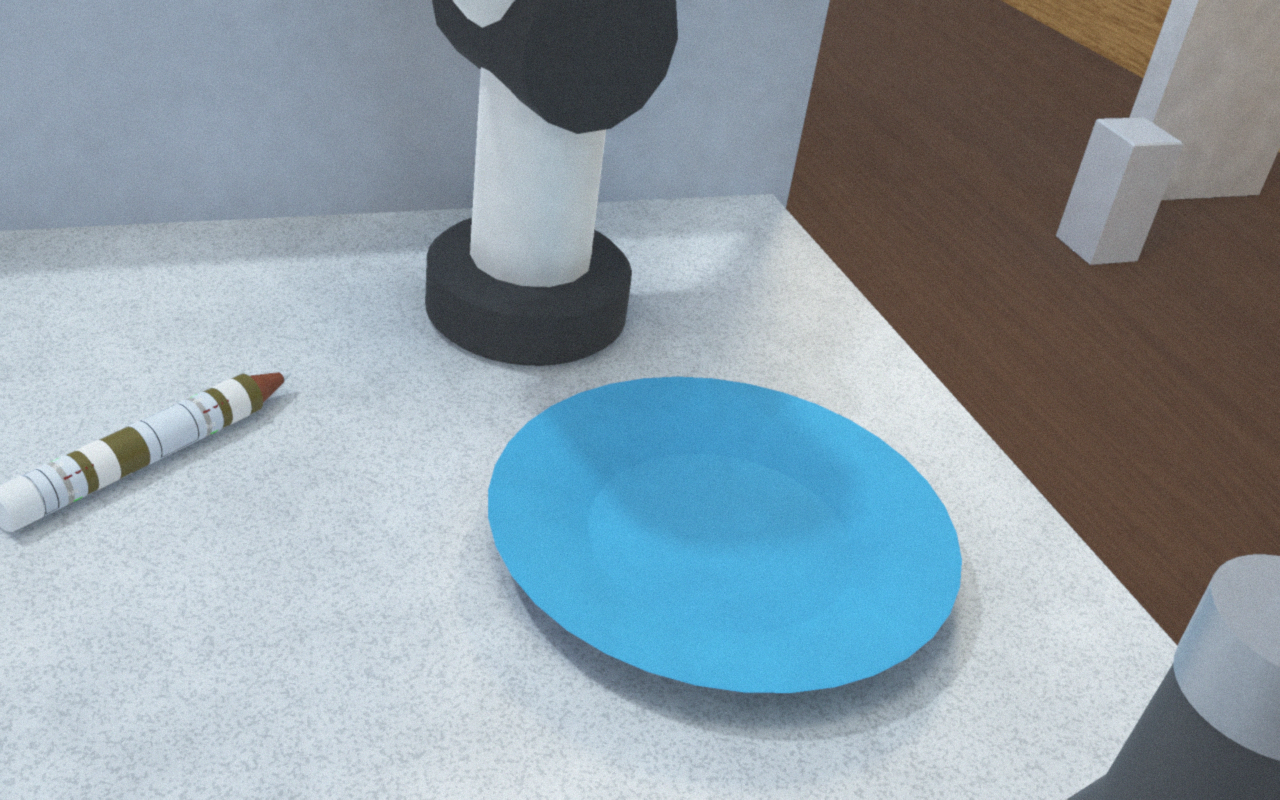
Farther one, pixel column 988, row 191 or pixel column 20, row 302?
A) pixel column 20, row 302
B) pixel column 988, row 191
B

Farther one, pixel column 476, row 198 or the marker at column 132, row 448?
A) the marker at column 132, row 448
B) pixel column 476, row 198
B

Farther one, pixel column 1189, row 593 or the plate at column 724, row 534?
A) pixel column 1189, row 593
B) the plate at column 724, row 534
A

Please report the distance between the lens and pixel column 909, row 620.
A) 988 millimetres
B) 511 millimetres
B

Quick one: depth of pixel column 558, row 514?
A) 545 millimetres
B) 1114 millimetres
C) 2279 millimetres
A

How far would I have to move to get from the marker at column 132, row 448 to pixel column 565, row 180 in a straight line?
A) 442 millimetres
B) 227 millimetres
B

